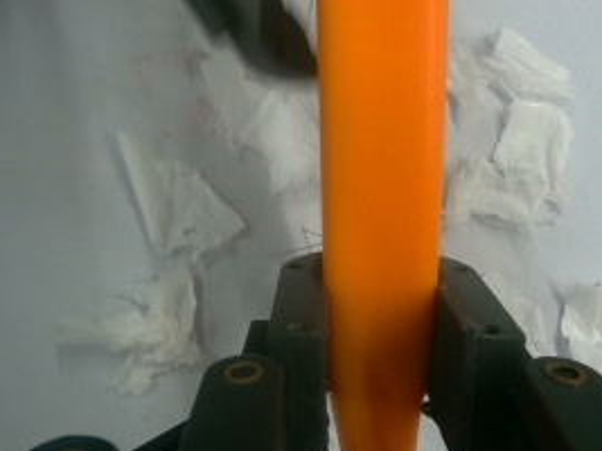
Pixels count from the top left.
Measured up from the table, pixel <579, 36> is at 0.0 in.
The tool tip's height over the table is 3.7 in.
